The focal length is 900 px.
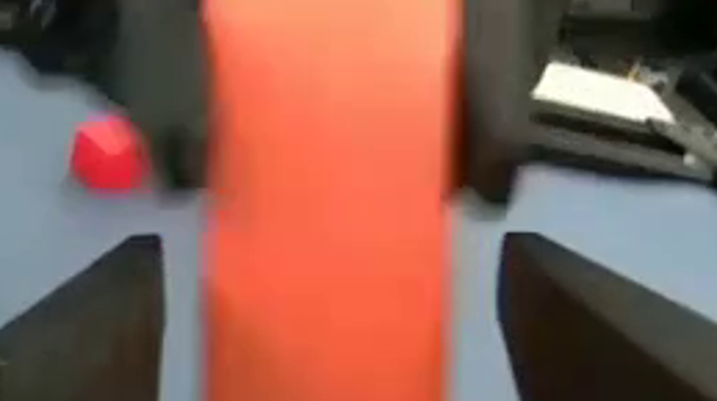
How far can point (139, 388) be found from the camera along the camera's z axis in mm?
88

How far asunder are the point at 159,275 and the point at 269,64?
0.025m

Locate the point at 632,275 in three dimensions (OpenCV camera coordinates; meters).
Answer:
(0.163, 0.044, 0.573)

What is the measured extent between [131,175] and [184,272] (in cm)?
6.9

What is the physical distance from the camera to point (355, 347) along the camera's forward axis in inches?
4.00

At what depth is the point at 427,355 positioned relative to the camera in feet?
0.336

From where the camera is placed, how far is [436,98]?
97mm

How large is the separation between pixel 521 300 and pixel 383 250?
0.016 meters

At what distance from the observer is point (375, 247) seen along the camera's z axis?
10.0cm

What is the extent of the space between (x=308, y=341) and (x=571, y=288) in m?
0.029

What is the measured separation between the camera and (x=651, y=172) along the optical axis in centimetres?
68.2

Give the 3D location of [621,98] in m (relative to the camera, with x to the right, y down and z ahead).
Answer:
(0.215, -0.087, 0.770)

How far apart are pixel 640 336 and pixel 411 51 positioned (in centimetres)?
3.6

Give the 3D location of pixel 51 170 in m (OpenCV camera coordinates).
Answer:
(-0.167, -0.016, 0.468)

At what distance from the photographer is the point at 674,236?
625 mm

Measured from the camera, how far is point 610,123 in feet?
2.327

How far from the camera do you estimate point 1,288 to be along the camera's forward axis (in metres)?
0.393
